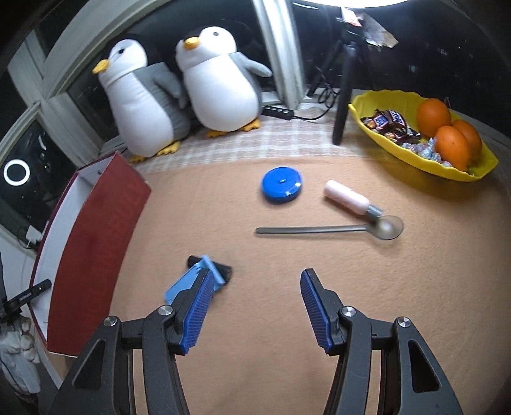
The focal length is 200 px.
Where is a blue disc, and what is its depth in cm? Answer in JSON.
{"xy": [281, 185], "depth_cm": 23.1}
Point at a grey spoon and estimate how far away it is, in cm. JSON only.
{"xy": [387, 228], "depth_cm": 17.3}
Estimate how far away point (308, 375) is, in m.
0.135
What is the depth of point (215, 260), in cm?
21.8
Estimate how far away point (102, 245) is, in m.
0.213
